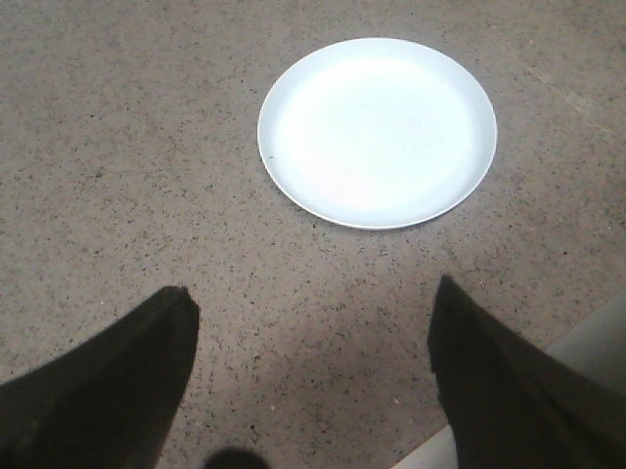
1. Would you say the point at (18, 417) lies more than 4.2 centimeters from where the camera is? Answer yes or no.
Yes
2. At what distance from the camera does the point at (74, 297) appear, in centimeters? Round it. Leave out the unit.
34
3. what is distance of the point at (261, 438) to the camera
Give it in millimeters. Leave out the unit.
291
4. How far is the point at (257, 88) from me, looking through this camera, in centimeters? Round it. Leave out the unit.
42
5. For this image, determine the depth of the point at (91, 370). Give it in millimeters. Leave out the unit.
76
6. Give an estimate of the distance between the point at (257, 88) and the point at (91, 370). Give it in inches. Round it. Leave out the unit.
15
